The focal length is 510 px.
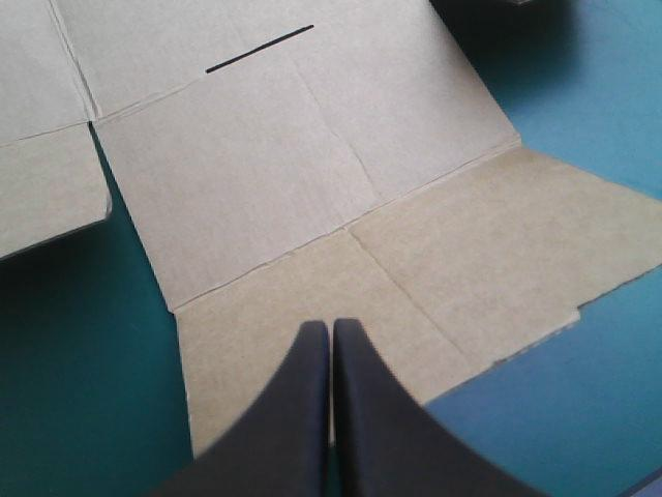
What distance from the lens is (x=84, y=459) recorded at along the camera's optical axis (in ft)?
0.619

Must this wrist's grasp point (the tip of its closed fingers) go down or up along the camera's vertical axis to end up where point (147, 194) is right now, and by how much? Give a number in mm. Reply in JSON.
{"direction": "up", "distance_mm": 44}

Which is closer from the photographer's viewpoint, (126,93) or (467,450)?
(467,450)

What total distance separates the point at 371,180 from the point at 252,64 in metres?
0.080

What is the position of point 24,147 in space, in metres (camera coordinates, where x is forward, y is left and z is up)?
(0.224, 0.131, 0.033)

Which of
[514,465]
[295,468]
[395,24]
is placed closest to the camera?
[295,468]

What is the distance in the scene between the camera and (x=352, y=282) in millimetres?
209

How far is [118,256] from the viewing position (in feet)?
0.694

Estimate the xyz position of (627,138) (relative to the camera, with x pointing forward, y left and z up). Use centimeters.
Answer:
(23.2, -13.5, 3.8)

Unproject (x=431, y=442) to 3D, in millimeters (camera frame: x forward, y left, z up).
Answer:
(70, -14, -30)

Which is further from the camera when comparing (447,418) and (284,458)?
(447,418)

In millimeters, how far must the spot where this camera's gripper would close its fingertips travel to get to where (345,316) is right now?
84

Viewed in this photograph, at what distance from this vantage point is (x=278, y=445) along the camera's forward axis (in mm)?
69

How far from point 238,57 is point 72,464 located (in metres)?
0.183

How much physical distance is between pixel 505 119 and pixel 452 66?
0.036m

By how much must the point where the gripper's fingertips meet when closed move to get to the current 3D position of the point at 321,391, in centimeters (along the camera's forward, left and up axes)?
(-3.4, 0.3, 0.3)

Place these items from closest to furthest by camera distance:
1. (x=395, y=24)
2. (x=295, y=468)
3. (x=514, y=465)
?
(x=295, y=468) → (x=514, y=465) → (x=395, y=24)

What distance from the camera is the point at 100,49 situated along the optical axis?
24.0cm

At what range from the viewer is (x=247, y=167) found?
227 millimetres

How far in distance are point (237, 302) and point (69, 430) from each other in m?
0.075

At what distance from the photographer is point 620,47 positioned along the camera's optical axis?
24.9 cm

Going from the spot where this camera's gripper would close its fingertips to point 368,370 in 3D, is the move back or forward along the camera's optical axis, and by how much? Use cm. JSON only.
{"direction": "back", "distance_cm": 2.8}

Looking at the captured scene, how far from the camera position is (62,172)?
22.0 centimetres

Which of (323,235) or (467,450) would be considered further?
(323,235)

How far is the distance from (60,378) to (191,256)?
6.6 centimetres

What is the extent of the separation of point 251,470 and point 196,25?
228 millimetres

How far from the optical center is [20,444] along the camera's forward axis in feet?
0.621
